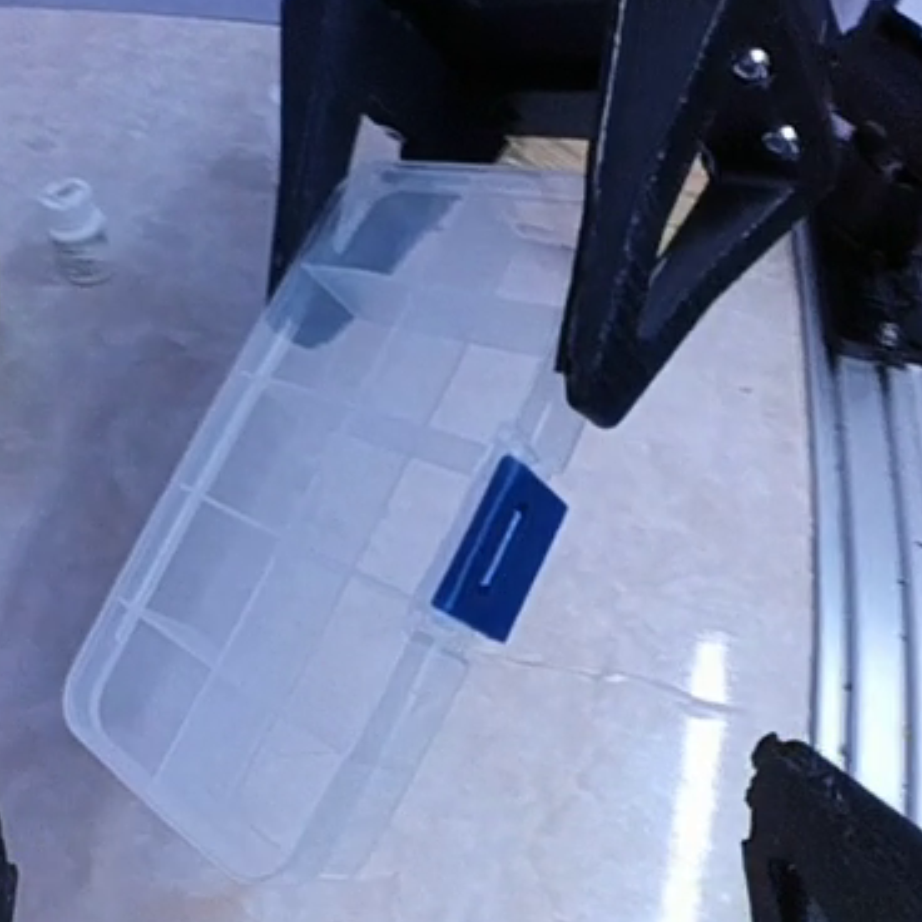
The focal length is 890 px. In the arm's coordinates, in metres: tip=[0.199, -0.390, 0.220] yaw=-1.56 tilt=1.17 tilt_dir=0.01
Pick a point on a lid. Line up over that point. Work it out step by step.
Lid: pixel (357, 514)
Going straight down, the gripper lands at: (374, 844)
Gap right in the picture ≈ -0.001 m
Gap up in the picture ≈ 0.051 m
Picture right, in the arm's axes = (cos(yaw), sin(yaw)) = (cos(-1.56), sin(-1.56)) = (0.011, -1.000)
Picture up, in the arm's axes = (-sin(yaw), cos(yaw)) = (1.000, 0.011)
Move = gap right × picture right + gap up × picture up = -0.001 × (0.011, -1.000) + 0.051 × (1.000, 0.011) = (0.051, 0.002) m
Target = tip + move = (0.199, -0.390) + (0.051, 0.002) = (0.250, -0.388) m
Length of the move = √(0.051² + 0.002²) = 0.051 m
Lined up already (within 0.02 m)? 0.051 ≥ 0.02, so no
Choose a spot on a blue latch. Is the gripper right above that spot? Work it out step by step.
Blue latch: pixel (487, 585)
Going straight down, the gripper lands at: (374, 844)
Gap right in the picture ≈ 0.017 m
Gap up in the picture ≈ 0.035 m
Picture right, in the arm's axes = (cos(yaw), sin(yaw)) = (cos(-1.56), sin(-1.56)) = (0.011, -1.000)
Picture up, in the arm's axes = (-sin(yaw), cos(yaw)) = (1.000, 0.011)
Move = gap right × picture right + gap up × picture up = 0.017 × (0.011, -1.000) + 0.035 × (1.000, 0.011) = (0.035, -0.017) m
Target = tip + move = (0.199, -0.390) + (0.035, -0.017) = (0.234, -0.407) m
Length of the move = √(0.035² + (-0.017)²) = 0.039 m
Lined up (within 0.02 m)? 0.039 ≥ 0.02, so no
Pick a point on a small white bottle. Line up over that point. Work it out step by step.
Small white bottle: pixel (78, 231)
Going straight down, the gripper lands at: (374, 844)
Gap right in the picture ≈ -0.141 m
Gap up in the picture ≈ 0.311 m
Picture right, in the arm's axes = (cos(yaw), sin(yaw)) = (cos(-1.56), sin(-1.56)) = (0.011, -1.000)
Picture up, in the arm's axes = (-sin(yaw), cos(yaw)) = (1.000, 0.011)
Move = gap right × picture right + gap up × picture up = -0.141 × (0.011, -1.000) + 0.311 × (1.000, 0.011) = (0.309, 0.144) m
Target = tip + move = (0.199, -0.390) + (0.309, 0.144) = (0.508, -0.246) m
Length of the move = √(0.309² + 0.144²) = 0.341 m
Lined up already (within 0.02 m)? 0.341 ≥ 0.02, so no
